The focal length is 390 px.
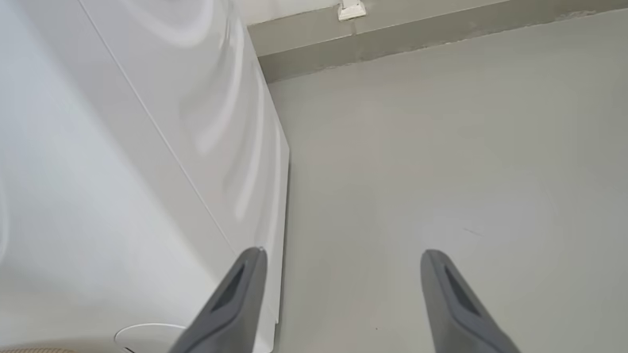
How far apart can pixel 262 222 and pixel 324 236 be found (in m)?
0.114

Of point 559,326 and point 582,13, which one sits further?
point 582,13

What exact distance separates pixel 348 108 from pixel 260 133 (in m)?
0.310

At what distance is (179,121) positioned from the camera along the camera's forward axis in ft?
1.112

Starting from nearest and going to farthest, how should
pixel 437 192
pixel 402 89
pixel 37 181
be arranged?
pixel 37 181
pixel 437 192
pixel 402 89

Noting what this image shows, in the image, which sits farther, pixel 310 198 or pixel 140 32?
pixel 310 198

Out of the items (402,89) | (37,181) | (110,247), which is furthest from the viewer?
(402,89)

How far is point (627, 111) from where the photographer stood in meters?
0.598

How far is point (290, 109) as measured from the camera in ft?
2.944

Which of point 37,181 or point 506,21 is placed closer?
point 37,181

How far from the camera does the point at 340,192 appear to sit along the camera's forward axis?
642mm

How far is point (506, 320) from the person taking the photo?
0.412 m

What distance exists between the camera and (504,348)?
68 mm

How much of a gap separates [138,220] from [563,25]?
0.967 m

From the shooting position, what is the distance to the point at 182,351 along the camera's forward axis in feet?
0.228

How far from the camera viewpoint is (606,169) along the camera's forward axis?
52.8 cm

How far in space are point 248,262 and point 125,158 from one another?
7.85 inches

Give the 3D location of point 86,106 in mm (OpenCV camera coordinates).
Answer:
(-134, -41, 236)

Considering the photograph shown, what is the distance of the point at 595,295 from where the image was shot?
1.322 ft

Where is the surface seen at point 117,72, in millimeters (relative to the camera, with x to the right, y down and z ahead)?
(-130, -69, 267)

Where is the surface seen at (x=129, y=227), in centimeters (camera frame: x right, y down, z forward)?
(-13.9, 3.9, 29.8)

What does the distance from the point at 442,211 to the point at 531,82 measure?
36.6 centimetres

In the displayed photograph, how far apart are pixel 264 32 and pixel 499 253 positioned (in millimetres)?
856
